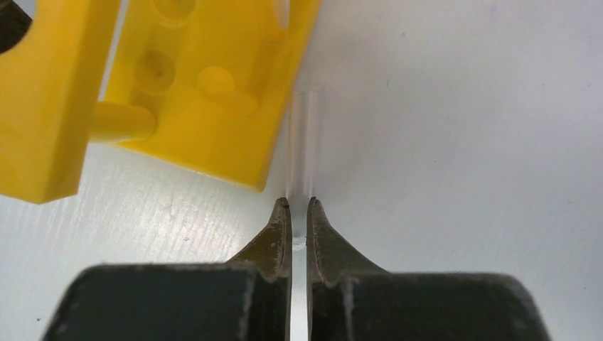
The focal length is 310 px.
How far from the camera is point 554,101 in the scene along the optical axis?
0.504 feet

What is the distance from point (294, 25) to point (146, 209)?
0.11m

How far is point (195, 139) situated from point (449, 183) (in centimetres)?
12.6

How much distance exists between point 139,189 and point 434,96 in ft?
0.50

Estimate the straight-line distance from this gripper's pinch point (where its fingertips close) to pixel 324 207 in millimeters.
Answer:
13

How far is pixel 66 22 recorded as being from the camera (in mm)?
55

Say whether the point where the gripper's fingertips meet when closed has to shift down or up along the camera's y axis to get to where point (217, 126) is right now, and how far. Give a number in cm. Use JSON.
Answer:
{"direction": "up", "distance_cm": 3.6}

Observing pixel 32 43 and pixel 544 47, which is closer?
pixel 32 43

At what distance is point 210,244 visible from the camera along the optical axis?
0.505 feet

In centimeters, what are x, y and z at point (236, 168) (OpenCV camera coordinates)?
(-3.0, -0.1, 13.8)

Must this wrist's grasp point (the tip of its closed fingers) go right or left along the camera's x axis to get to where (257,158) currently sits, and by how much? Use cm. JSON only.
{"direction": "left", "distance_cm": 1.9}

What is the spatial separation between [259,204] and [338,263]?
0.272 ft

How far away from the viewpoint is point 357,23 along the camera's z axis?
144 millimetres

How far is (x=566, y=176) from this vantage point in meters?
0.16

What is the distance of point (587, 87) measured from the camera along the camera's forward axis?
0.503 feet

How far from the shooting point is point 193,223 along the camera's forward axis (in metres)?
0.15

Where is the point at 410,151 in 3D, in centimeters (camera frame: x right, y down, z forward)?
(5.3, -1.0, 15.3)

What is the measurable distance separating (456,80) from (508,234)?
8.6 cm

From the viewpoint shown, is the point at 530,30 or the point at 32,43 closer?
the point at 32,43

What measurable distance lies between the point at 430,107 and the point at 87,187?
172 mm

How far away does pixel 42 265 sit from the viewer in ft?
0.49

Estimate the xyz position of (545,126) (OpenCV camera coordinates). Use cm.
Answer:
(12.4, -2.2, 15.5)

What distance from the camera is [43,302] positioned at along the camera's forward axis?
0.15 m

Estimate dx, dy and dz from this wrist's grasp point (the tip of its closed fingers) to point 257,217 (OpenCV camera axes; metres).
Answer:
(-0.022, 0.006, 0.004)

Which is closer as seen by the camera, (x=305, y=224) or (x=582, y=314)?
(x=305, y=224)

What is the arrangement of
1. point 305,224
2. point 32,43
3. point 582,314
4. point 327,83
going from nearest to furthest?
point 32,43
point 305,224
point 327,83
point 582,314

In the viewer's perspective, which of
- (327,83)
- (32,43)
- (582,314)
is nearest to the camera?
(32,43)
